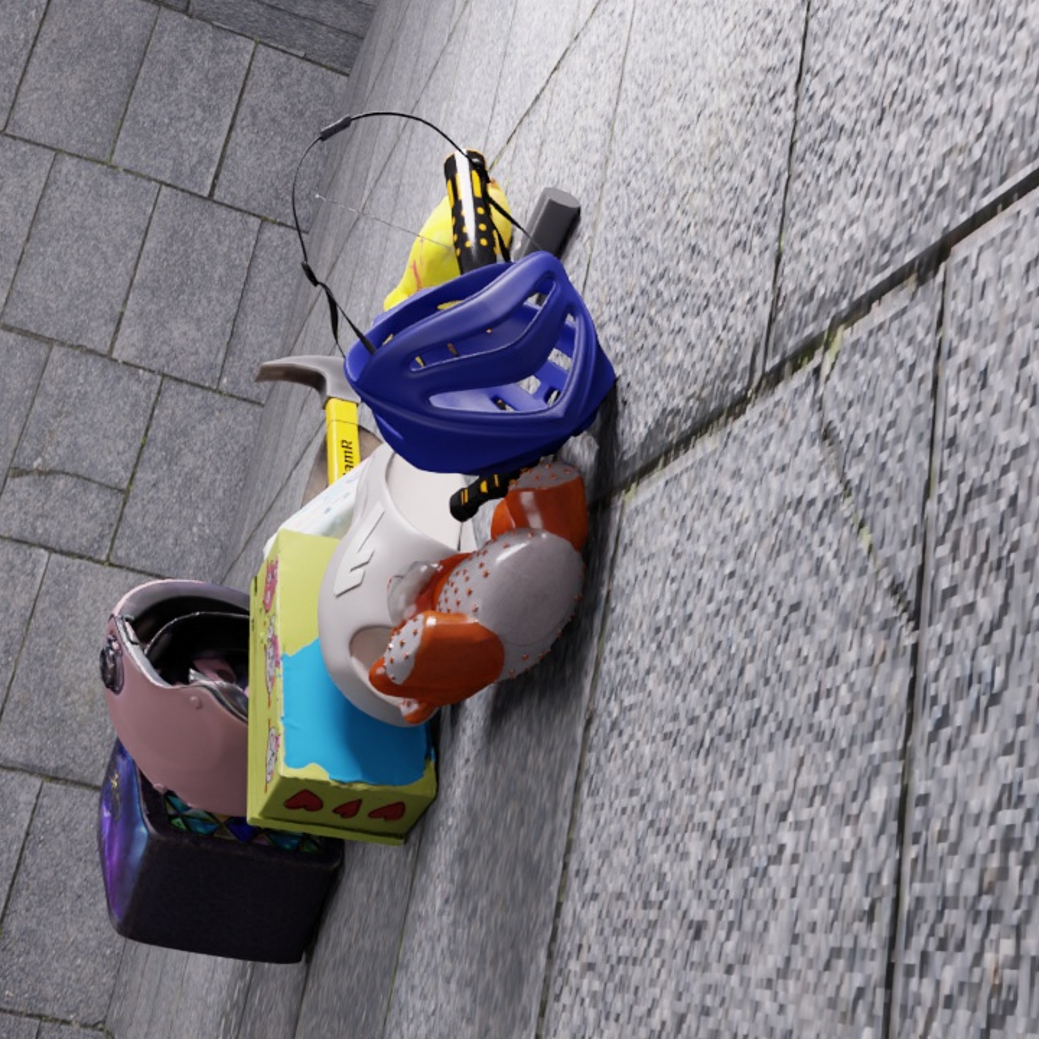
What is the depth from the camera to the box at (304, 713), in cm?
98.3
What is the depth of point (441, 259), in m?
1.143
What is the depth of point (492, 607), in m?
0.738
